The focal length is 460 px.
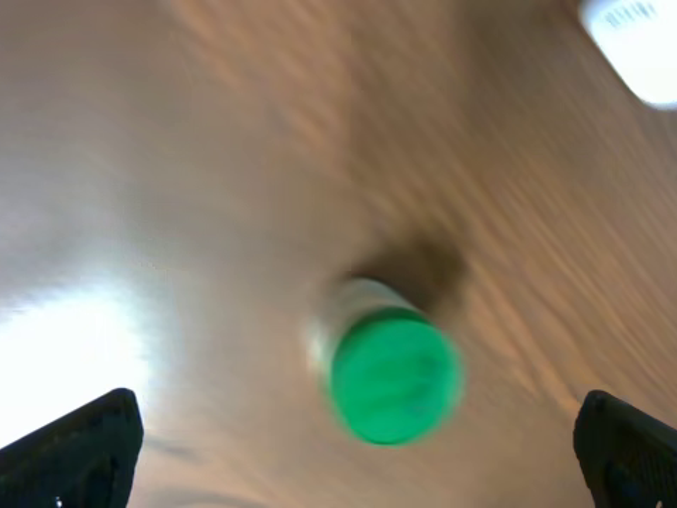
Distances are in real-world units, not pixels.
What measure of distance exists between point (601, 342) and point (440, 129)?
213 millimetres

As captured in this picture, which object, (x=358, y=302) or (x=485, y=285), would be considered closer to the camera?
(x=358, y=302)

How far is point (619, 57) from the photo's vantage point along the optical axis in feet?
0.93

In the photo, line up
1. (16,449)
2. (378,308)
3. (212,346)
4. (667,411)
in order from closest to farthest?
(16,449) < (378,308) < (212,346) < (667,411)

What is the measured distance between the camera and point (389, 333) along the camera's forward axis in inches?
8.46

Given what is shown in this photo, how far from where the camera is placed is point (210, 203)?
267 mm

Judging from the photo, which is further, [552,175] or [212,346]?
[552,175]

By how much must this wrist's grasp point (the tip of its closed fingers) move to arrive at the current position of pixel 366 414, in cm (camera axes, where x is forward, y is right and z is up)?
(12.5, 1.1, -4.3)

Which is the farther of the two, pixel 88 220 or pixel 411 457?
pixel 411 457

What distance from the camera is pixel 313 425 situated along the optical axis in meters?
0.31

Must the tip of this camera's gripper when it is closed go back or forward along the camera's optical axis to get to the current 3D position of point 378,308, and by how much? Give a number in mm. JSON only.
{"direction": "forward", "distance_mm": 134}

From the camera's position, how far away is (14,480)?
0.07m

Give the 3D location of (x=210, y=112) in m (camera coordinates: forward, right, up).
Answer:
(0.258, -0.071, 0.079)

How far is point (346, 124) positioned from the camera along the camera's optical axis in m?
0.27

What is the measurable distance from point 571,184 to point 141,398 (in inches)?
12.50

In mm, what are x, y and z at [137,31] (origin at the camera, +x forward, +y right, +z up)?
(243, -105, 117)

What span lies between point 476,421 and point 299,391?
0.14 m

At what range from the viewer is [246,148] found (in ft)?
0.87

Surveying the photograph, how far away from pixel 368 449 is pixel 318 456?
1.42 inches

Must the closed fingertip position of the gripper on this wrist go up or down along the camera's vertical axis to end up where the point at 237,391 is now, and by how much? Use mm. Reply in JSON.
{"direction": "down", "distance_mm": 54}

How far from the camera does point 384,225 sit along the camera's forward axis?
0.955 ft

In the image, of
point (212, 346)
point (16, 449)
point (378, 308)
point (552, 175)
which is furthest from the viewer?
point (552, 175)

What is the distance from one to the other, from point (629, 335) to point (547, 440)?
10.6 centimetres

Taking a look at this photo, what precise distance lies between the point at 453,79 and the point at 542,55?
6.5cm

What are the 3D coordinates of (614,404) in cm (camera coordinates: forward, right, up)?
(8.0, 5.0, -2.7)

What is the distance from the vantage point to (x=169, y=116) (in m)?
0.25

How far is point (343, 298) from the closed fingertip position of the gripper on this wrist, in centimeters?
17.1
